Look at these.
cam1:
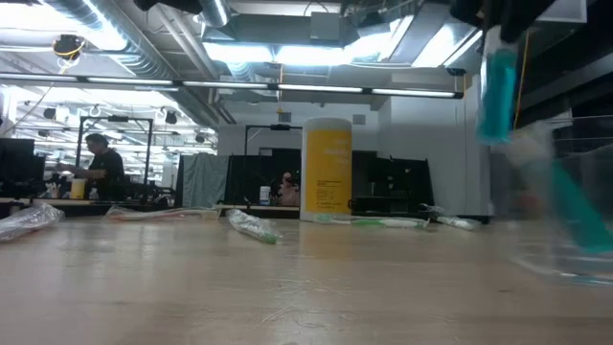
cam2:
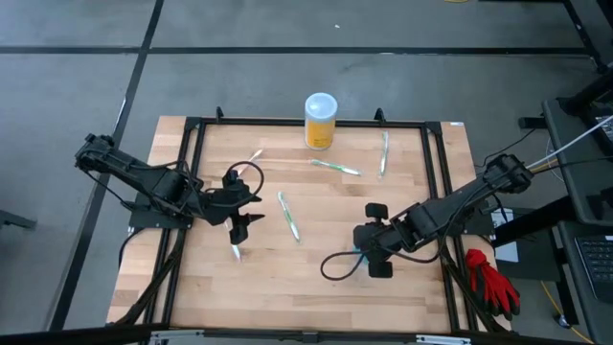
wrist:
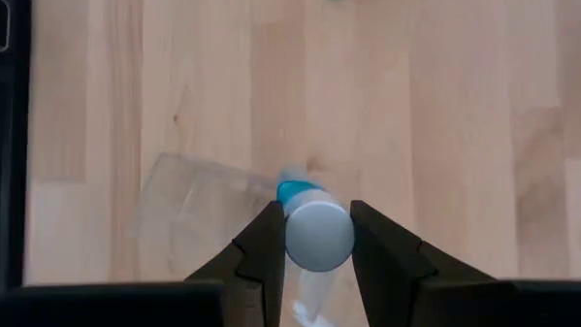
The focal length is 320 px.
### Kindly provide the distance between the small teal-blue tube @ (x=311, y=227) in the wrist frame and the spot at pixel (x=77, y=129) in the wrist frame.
The vector from the small teal-blue tube @ (x=311, y=227) in the wrist frame to the spot at pixel (x=77, y=129) in the wrist frame has a length of 25.7 centimeters.

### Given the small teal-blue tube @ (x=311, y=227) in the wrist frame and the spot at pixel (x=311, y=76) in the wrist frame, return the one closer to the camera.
From the camera's viewpoint, the closer of the small teal-blue tube @ (x=311, y=227) in the wrist frame and the spot at pixel (x=311, y=76) in the wrist frame is the small teal-blue tube @ (x=311, y=227) in the wrist frame.

